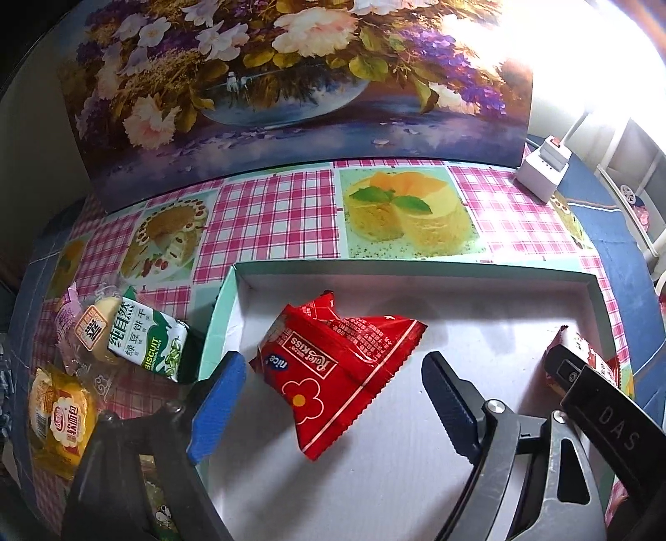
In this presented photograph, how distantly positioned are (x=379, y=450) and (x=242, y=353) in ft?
0.350

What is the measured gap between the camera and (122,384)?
15.3 centimetres

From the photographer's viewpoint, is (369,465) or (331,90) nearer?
(369,465)

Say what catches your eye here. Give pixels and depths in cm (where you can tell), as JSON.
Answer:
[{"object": "shallow mint-walled box", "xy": [225, 300], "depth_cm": 15.2}, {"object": "flower painting", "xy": [291, 83], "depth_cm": 18.6}, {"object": "green biscuit packet", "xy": [146, 346], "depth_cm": 13.3}, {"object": "red Ruier Kiss packet", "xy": [337, 371], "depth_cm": 10.0}, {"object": "pale snack", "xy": [94, 333]}, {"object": "yellow bread packet", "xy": [63, 420]}]

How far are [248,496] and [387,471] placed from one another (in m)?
0.088

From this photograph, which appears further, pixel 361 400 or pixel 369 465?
pixel 369 465

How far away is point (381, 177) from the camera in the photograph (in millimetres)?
231

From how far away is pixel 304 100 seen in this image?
20.0 cm

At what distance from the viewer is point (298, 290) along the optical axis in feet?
0.561

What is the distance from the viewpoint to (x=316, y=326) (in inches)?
4.51

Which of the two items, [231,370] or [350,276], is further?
[350,276]

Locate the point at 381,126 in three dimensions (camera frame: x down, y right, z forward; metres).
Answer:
(-0.161, 0.050, 0.219)

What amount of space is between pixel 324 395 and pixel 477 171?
0.274 metres

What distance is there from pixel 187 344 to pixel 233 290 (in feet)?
0.158

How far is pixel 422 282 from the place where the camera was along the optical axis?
0.526ft

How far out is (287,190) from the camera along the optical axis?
0.762 ft

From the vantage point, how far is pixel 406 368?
0.479 ft

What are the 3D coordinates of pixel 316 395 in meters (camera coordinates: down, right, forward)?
(0.044, -0.006, 0.096)
